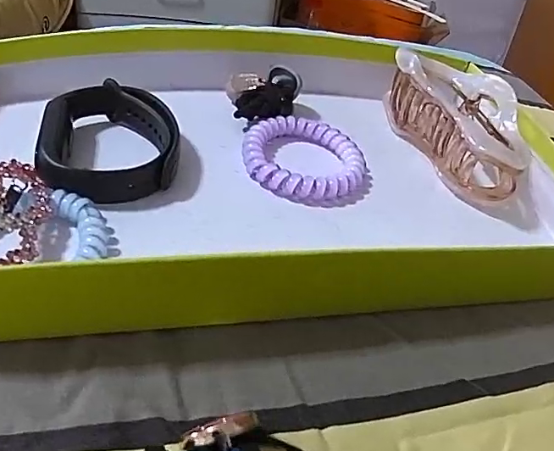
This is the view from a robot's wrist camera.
Input: how far away is pixel column 290, row 201 from pixel column 423, row 313
(Unit: mm)
Output: about 65 mm
Input: Report the depth value at pixel column 489, row 185. (Unit: mm)
Output: about 218 mm
Input: For this image, determine the depth of pixel column 290, row 201. (Unit: mm)
Output: about 201 mm
Input: what is distance of pixel column 307, row 378 to the camera
(Unit: mm)
Output: about 147 mm
Input: I want to know how far pixel column 307, row 378 is from pixel column 105, row 221. (Unit: mm)
Output: about 87 mm
Input: Along the viewing direction, how far away is pixel column 130, row 226 (mm)?
Output: about 174 mm
Input: how far apart pixel column 130, row 226 and pixel column 489, row 185
(Unit: mm)
Output: about 152 mm
